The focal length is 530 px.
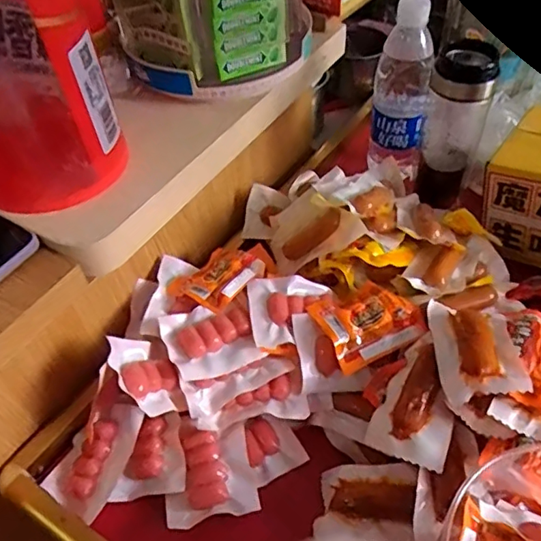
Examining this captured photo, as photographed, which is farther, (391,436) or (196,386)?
(196,386)

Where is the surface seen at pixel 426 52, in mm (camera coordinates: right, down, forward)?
(167, -233, 571)

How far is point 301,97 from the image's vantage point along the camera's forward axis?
653mm

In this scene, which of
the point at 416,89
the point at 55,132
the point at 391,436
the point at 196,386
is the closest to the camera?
the point at 391,436

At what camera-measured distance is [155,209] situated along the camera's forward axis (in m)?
0.470

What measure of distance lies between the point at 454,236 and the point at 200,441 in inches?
12.62

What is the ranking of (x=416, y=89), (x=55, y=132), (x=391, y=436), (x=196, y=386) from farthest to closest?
(x=416, y=89) > (x=55, y=132) > (x=196, y=386) > (x=391, y=436)

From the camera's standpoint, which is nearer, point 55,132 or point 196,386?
point 196,386

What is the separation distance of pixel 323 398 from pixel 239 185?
0.263 meters

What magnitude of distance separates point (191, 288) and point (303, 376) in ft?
0.431

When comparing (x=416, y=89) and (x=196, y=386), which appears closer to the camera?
(x=196, y=386)

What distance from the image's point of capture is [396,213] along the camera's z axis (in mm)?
542

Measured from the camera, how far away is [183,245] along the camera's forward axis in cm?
55.3

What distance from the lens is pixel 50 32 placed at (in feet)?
1.221

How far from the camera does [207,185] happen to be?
1.770ft

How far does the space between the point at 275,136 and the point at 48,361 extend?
352mm

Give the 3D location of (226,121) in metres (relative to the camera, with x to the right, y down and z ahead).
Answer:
(-0.043, -0.149, 0.537)

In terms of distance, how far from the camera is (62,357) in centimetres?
45.3

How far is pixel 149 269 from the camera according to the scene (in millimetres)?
514

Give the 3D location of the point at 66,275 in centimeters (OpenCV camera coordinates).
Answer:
(-16.1, 0.4, 42.5)

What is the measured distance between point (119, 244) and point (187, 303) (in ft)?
0.258

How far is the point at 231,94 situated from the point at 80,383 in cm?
31.9

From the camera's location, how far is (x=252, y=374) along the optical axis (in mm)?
449
